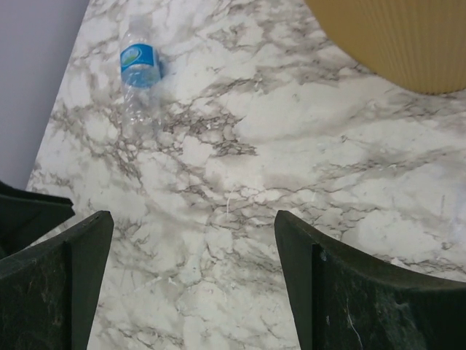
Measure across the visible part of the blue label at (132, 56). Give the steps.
Actual span ≈ 5.5 cm
Edges: (120, 59), (153, 53)
Apparent span = √((153 - 120)² + (59 - 53)²) = 34 px
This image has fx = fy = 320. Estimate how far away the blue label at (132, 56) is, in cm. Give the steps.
Distance from the camera = focal length · actual span / apparent span = 320 · 5.5 / 34 = 51.8 cm
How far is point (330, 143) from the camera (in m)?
0.35
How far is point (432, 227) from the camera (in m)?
0.28
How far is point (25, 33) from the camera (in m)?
0.69
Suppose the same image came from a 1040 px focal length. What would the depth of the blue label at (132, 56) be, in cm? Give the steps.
Distance from the camera = focal length · actual span / apparent span = 1040 · 5.5 / 34 = 168.2 cm
